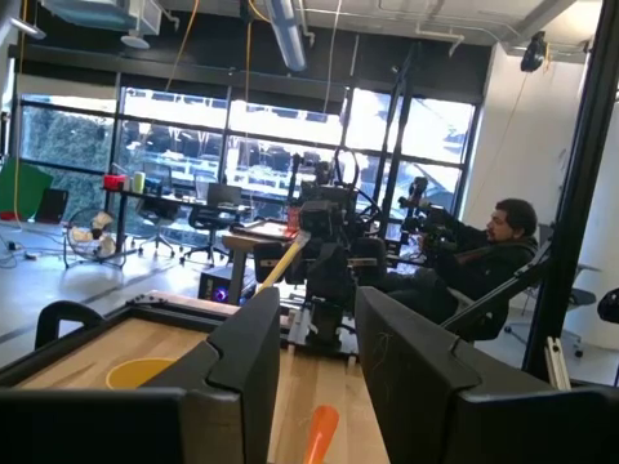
**Camera distance of the spot at (235, 168)? A rough figure will do.**
15 feet.

**Camera distance of the spot at (148, 160)? A rough figure will do.**
15 feet.

**Camera distance of the spot at (66, 208)? A rough figure will do.**
15 feet.

**Camera distance of the spot at (499, 57)? A rough figure will do.**
13 feet.

**Camera distance of the spot at (437, 152)? A rough figure will do.**
14 feet.

